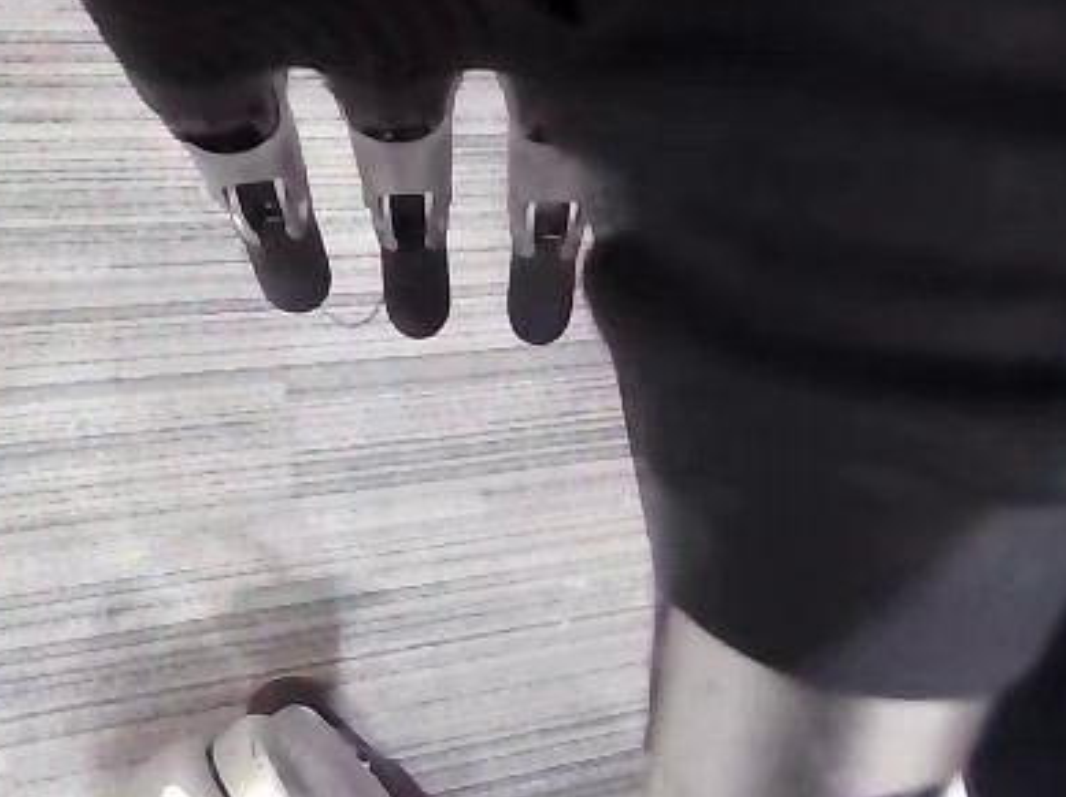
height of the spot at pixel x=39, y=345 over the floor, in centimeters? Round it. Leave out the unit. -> 0
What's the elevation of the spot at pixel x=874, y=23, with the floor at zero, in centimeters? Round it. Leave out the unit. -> 54
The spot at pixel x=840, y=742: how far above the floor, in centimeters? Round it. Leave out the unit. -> 50
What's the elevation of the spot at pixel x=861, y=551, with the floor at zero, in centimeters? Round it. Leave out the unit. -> 52
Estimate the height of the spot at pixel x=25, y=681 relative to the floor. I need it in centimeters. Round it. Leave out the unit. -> 0
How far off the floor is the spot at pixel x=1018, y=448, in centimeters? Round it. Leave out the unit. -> 53
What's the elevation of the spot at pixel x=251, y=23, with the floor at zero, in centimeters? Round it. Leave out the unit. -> 51
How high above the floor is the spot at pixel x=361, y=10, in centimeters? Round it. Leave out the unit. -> 52
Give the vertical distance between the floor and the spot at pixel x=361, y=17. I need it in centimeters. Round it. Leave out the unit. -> 51
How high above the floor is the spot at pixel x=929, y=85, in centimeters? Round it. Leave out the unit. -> 54
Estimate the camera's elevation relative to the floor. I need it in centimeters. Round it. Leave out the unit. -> 58
